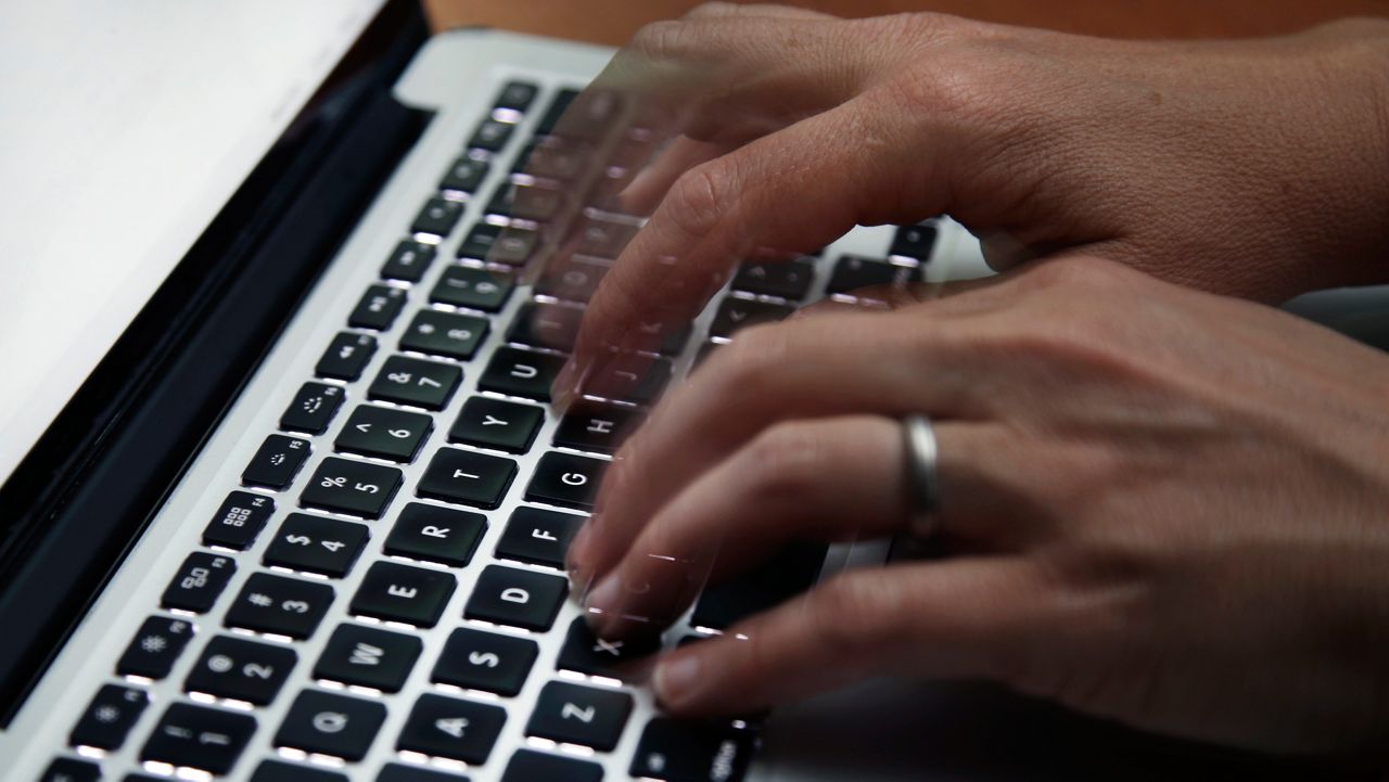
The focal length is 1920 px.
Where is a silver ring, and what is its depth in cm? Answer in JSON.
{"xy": [922, 475], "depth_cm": 28.4}
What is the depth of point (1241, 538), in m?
0.28
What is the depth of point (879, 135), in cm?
33.8
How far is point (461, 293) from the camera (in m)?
0.37
